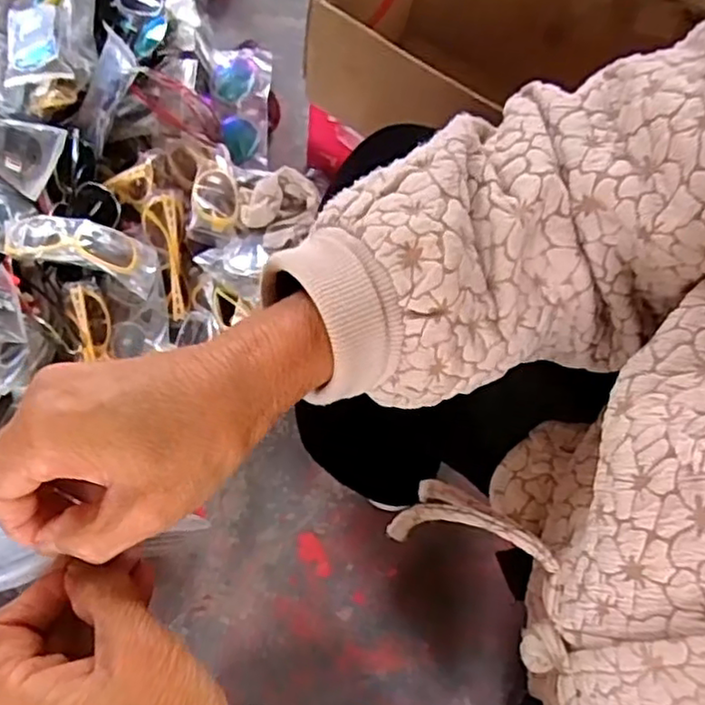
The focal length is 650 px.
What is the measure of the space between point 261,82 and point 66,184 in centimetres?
28.5

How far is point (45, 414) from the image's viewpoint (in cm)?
20.6

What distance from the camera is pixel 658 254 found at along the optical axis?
0.874ft

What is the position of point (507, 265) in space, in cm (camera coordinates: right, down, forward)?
(5.8, -3.2, 26.9)

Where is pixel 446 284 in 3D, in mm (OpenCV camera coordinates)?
(32, -23, 250)

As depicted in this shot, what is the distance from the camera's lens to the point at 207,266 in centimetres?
74.6

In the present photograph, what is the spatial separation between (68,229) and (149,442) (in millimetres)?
568

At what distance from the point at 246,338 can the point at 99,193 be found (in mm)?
575

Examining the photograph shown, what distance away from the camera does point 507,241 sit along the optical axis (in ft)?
0.88

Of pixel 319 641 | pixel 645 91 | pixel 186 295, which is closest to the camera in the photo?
pixel 645 91

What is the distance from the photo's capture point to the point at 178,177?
2.595ft

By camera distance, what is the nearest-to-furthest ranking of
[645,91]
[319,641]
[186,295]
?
[645,91] → [319,641] → [186,295]

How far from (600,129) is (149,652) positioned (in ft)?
0.88

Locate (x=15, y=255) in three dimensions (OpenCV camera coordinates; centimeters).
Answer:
(-36.7, -10.1, 67.6)

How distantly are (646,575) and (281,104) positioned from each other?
2.609 feet

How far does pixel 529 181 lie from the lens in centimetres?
27.2

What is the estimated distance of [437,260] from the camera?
249 mm

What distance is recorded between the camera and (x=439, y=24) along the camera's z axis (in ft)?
2.90

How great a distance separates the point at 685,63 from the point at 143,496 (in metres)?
0.26

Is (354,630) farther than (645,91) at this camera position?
Yes

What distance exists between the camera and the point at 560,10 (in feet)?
2.83
